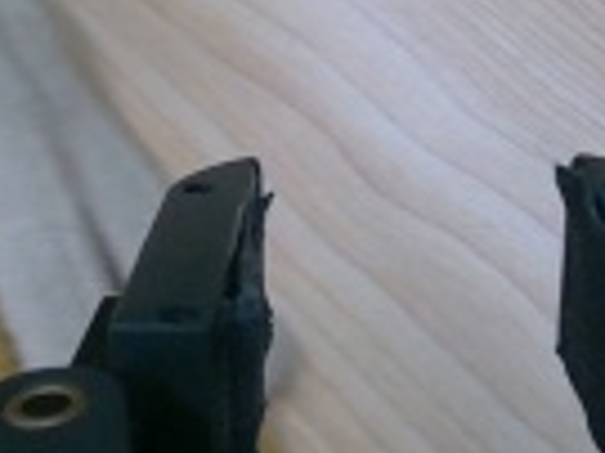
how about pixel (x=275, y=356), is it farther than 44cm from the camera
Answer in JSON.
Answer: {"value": false}
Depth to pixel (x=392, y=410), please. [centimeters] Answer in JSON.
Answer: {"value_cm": 18.6}
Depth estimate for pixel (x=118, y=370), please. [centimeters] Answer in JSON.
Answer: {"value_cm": 7.4}
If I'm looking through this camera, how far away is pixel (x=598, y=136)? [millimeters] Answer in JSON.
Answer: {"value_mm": 205}
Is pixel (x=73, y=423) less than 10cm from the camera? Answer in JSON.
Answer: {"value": true}
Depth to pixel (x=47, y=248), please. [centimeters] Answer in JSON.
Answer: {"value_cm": 18.1}
